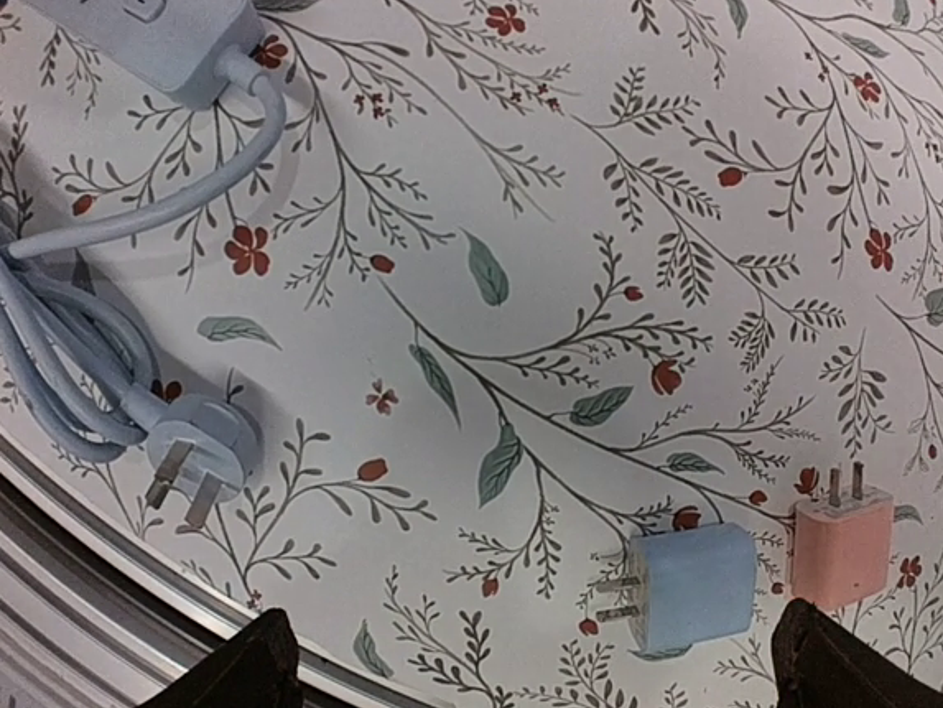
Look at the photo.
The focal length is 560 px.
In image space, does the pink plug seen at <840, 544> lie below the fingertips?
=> no
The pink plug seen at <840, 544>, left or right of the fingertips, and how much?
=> 11.9 centimetres to the right
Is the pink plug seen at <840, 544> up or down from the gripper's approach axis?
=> down
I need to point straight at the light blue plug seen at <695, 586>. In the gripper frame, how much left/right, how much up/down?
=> 5.7 centimetres to the right and 6.1 centimetres down
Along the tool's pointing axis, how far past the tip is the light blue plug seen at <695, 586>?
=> 6.6 centimetres
